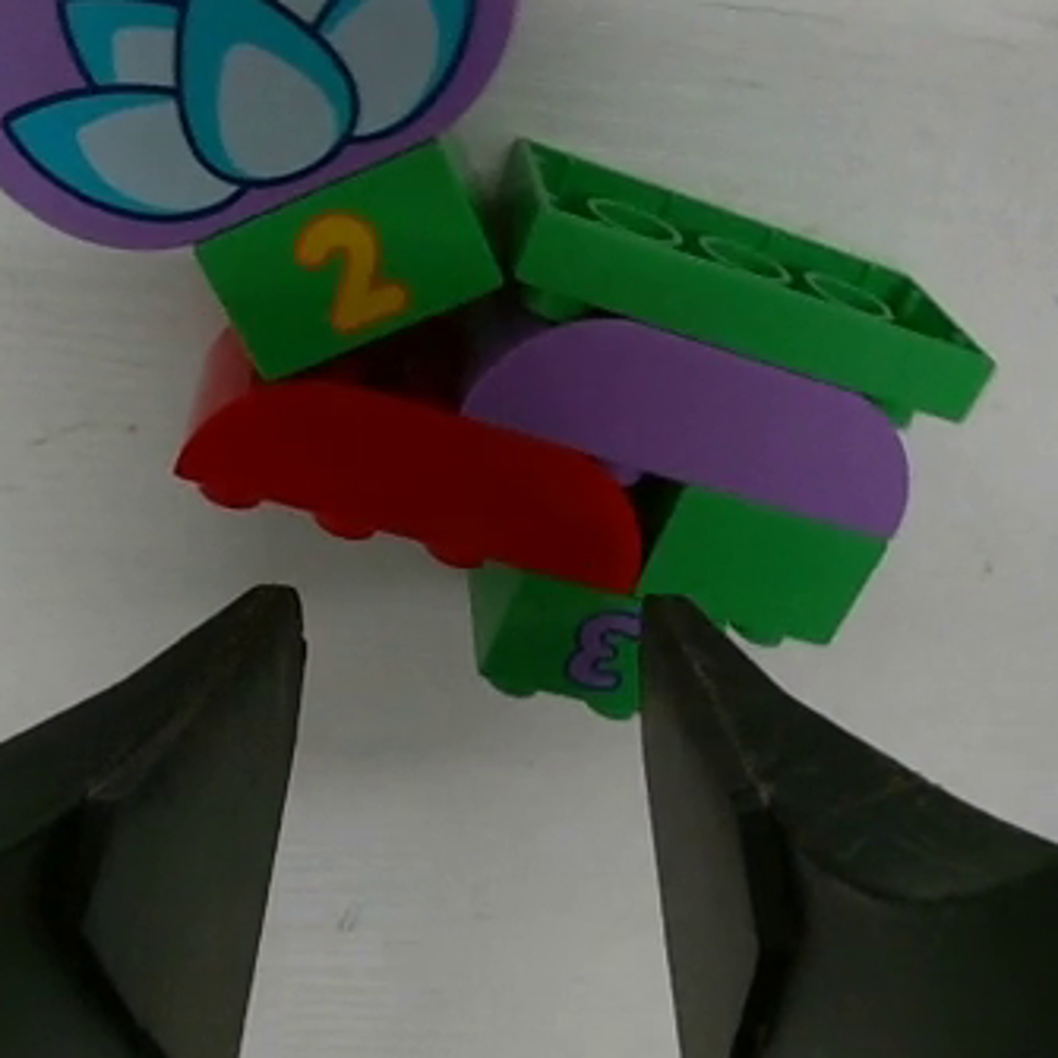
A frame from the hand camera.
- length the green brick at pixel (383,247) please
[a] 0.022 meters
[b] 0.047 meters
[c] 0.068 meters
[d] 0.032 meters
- [d]
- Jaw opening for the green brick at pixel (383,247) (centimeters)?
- 1.8 centimeters.
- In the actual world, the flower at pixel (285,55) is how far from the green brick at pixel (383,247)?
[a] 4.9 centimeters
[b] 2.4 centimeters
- [b]
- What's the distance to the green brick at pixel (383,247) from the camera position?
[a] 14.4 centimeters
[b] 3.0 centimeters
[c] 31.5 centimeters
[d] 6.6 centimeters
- [a]
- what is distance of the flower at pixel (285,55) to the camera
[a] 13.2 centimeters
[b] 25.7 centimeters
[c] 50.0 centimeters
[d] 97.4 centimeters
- [a]
